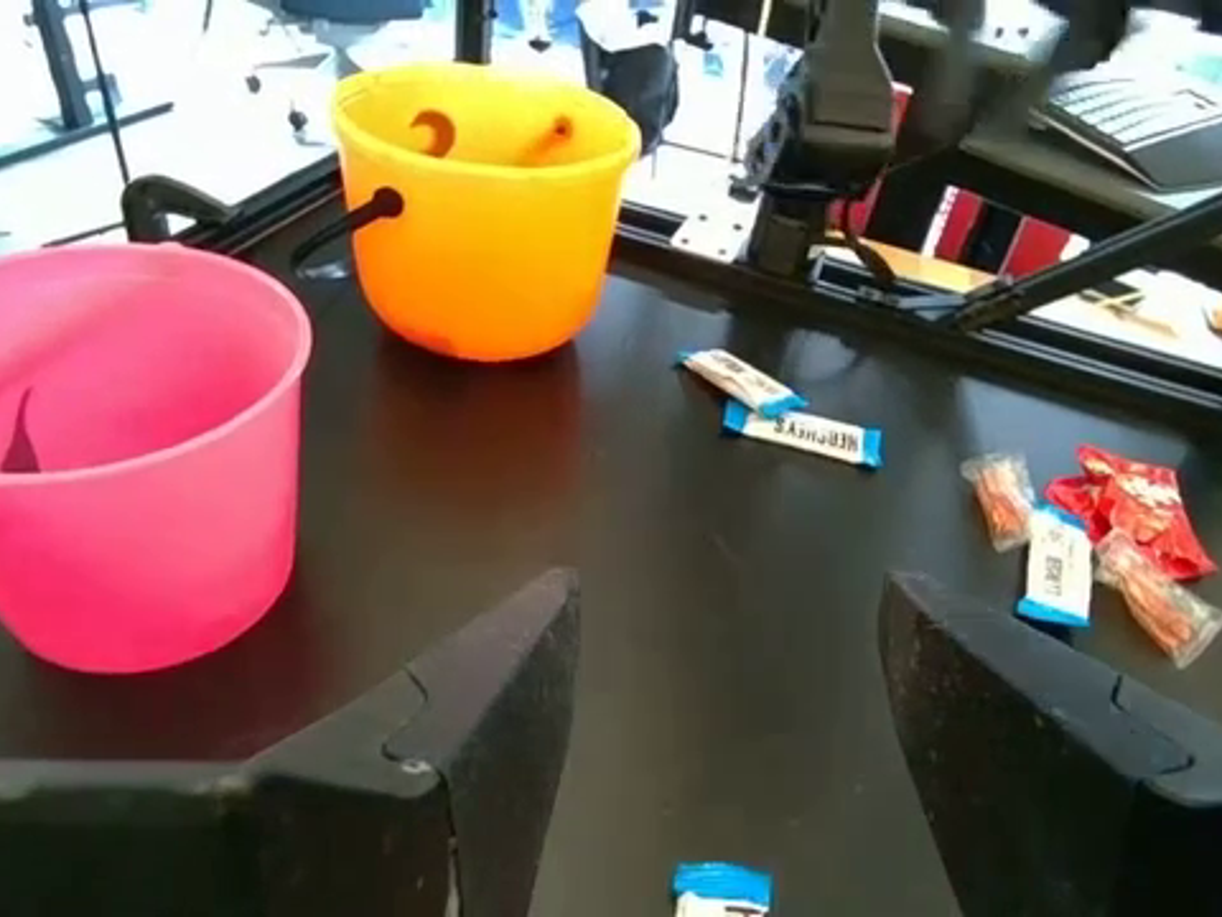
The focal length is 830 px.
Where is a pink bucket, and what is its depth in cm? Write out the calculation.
Position in the image: (52, 396)
Edges: (58, 250), (58, 663)
Span in the image = 663 − 250 = 413 px
Actual span ≈ 16.1 cm
Depth = focal length × actual span / span in the image = 830 × 16.1 / 413 = 32.4 cm
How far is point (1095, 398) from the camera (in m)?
0.592
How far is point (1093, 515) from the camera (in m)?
0.475
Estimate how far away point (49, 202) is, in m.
2.246
